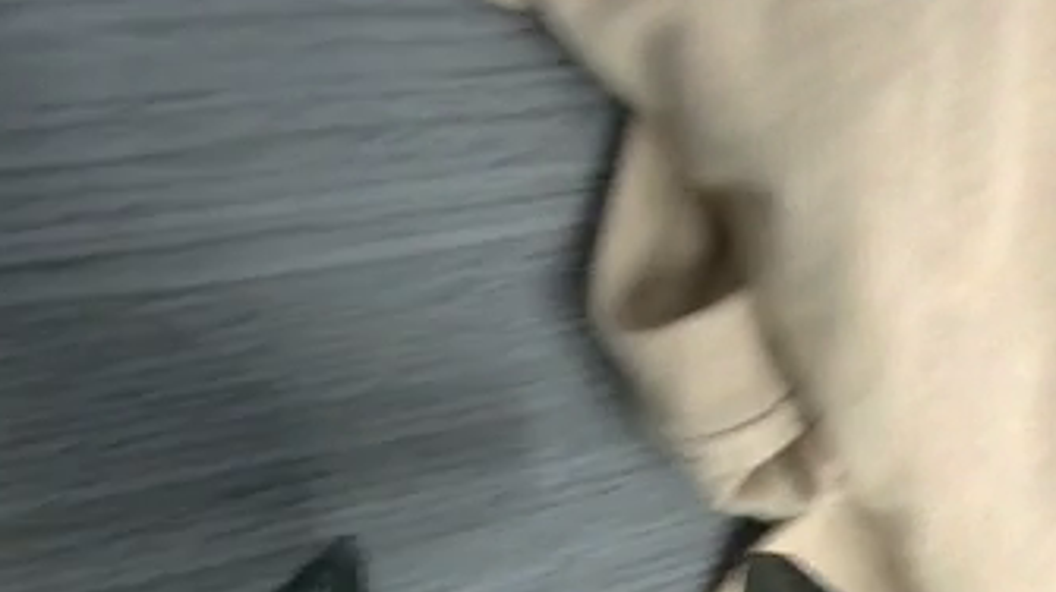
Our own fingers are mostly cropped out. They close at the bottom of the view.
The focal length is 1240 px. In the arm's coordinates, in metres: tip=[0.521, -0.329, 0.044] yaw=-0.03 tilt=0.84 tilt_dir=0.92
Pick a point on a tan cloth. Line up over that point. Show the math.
Tan cloth: at (1019, 278)
Going straight down, the gripper lands at: (475, 520)
Gap right in the picture ≈ 0.069 m
Gap up in the picture ≈ 0.031 m
Picture right, in the arm's axes = (cos(yaw), sin(yaw)) = (cos(-0.03), sin(-0.03)) = (1.000, -0.030)
Picture up, in the arm's axes = (-sin(yaw), cos(yaw)) = (0.030, 1.000)
Move = gap right × picture right + gap up × picture up = 0.069 × (1.000, -0.030) + 0.031 × (0.030, 1.000) = (0.070, 0.029) m
New position = tip + move = (0.521, -0.329) + (0.070, 0.029) = (0.591, -0.300) m
Distance to move = √(0.070² + 0.029²) = 0.076 m
Lined up already (within 0.02 m)? 0.076 ≥ 0.02, so no
